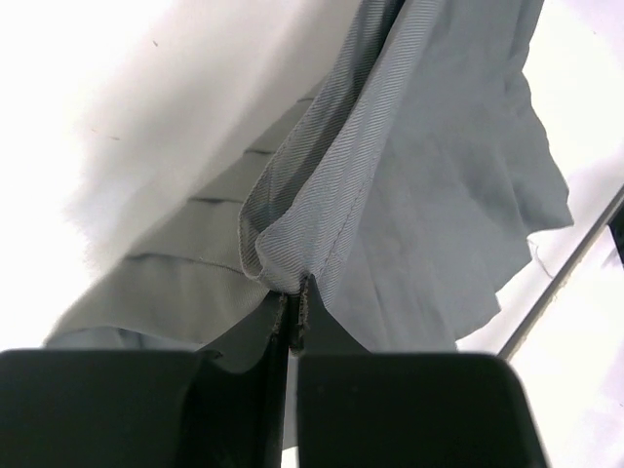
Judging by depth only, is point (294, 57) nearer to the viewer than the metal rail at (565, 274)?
yep
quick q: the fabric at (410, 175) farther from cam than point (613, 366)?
nope
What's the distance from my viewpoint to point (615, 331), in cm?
53.2 centimetres
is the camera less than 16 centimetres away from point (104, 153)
nope
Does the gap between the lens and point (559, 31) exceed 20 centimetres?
yep
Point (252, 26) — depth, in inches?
10.4 inches
